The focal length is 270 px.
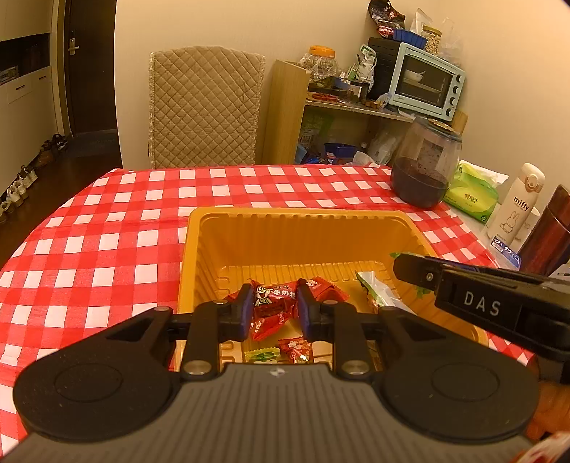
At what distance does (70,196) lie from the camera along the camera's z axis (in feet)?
4.91

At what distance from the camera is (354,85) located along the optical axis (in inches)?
36.55

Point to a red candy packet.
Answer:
[271, 299]

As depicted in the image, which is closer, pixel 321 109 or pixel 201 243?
pixel 201 243

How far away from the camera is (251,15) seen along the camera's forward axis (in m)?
0.89

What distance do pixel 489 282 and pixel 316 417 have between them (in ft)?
0.30

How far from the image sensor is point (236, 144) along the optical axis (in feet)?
3.38

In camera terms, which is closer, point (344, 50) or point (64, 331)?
point (64, 331)

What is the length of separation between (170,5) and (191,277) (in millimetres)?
1191

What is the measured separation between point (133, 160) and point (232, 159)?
1.819ft

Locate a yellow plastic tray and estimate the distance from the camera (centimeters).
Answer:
(302, 231), 31.2 centimeters

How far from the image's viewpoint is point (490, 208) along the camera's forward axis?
48.8cm

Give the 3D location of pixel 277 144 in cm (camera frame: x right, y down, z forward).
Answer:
(-2.9, -36.5, 110.0)

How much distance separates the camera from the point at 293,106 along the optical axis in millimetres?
922

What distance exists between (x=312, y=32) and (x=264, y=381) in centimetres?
134.4

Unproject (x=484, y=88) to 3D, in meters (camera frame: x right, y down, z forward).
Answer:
(0.967, -0.672, 0.886)

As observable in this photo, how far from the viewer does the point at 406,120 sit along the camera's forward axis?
101.8 centimetres

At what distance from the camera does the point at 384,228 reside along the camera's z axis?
1.101 ft

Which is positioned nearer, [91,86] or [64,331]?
[64,331]

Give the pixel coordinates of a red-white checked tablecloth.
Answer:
(102,227)
